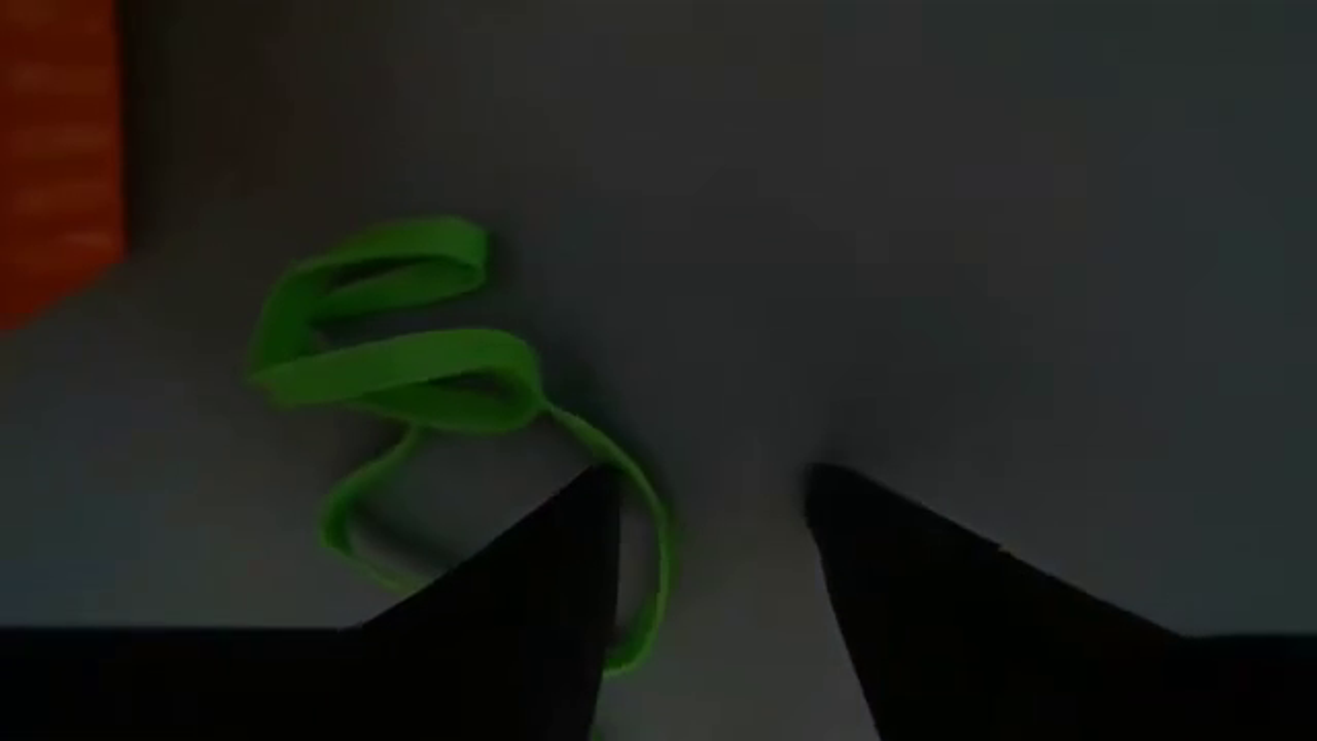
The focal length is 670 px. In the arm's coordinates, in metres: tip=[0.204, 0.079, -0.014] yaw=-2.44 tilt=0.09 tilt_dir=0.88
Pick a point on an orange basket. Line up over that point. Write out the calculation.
Orange basket: at (62, 145)
Where the gripper would land: (728, 486)
Error right in the image: about -0.092 m
Error up in the image: about 0.053 m
Image right, in the arm's axes = (cos(yaw), sin(yaw)) = (cos(-2.44), sin(-2.44)) = (-0.764, -0.645)
Image up, in the arm's axes = (-sin(yaw), cos(yaw)) = (0.645, -0.764)
Move = error right * image right + error up * image up = -0.092 * (-0.764, -0.645) + 0.053 * (0.645, -0.764) = (0.104, 0.019) m
Target = tip + move = (0.204, 0.079) + (0.104, 0.019) = (0.308, 0.098) m
Distance to move = sqrt(0.104^2 + 0.019^2) = 0.106 m
Lined up before the move (within 0.02 m)? 0.106 >= 0.02, so no
